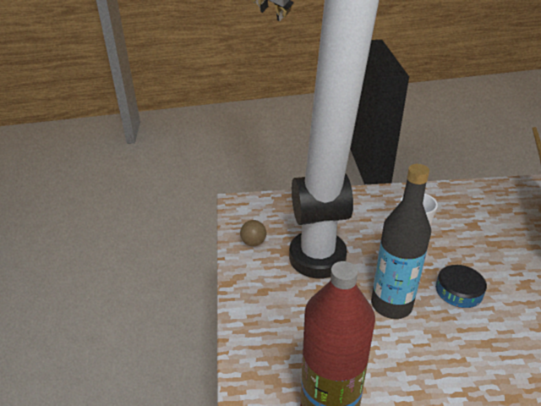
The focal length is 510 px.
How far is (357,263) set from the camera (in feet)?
3.43

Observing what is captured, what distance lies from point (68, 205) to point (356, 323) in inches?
94.45

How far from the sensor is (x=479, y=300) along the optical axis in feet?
3.10

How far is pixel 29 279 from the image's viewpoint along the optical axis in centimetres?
225.5

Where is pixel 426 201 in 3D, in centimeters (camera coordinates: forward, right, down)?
(105.7, 31.8, -0.2)

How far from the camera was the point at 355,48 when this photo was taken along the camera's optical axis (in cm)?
68.0

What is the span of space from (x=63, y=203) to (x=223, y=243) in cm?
190.7

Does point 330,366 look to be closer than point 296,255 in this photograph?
Yes

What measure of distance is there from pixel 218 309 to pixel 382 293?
0.30m

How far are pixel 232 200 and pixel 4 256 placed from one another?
168.1 centimetres

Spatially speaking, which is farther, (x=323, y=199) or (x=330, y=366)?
(x=323, y=199)

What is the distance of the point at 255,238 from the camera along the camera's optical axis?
3.454ft

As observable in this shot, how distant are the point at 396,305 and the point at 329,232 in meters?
0.18

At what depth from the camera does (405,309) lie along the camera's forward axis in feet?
3.02

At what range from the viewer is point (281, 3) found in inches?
46.06

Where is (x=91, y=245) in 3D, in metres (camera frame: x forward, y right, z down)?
(2.432, -0.874, 0.209)

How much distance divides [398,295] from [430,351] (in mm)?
105

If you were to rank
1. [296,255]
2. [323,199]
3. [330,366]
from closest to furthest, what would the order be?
[330,366] < [323,199] < [296,255]

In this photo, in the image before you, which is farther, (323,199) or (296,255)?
(296,255)

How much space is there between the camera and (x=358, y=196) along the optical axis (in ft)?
4.01

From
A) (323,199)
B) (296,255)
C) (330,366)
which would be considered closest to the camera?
(330,366)

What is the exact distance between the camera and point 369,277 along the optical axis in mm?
1014

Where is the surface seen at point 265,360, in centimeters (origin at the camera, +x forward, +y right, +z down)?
(86.2, -0.8, 26.8)
